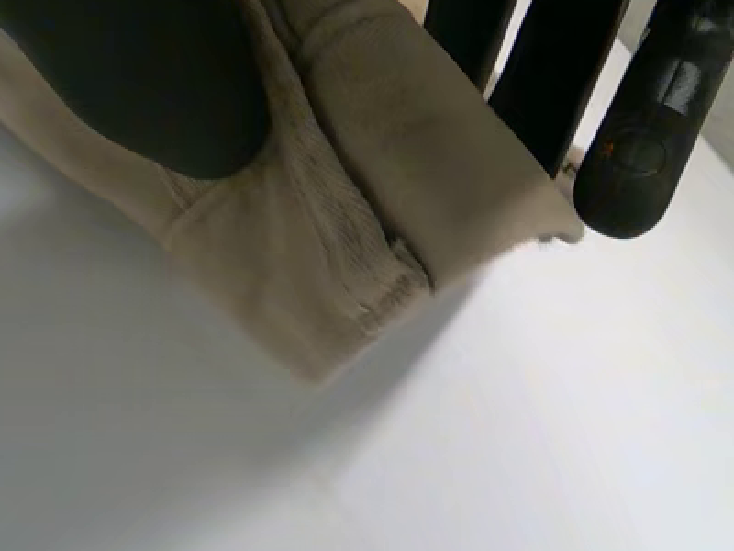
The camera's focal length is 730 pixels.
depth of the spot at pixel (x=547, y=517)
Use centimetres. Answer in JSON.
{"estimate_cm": 24.0}
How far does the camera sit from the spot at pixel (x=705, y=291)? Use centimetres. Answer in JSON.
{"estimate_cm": 41.5}
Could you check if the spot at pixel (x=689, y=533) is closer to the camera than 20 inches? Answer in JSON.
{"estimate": true}
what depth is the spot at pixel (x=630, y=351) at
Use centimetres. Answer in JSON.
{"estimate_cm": 32.1}
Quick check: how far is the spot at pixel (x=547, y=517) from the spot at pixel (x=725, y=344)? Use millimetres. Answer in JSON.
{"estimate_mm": 210}
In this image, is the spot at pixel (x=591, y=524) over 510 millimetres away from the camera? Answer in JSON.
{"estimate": false}
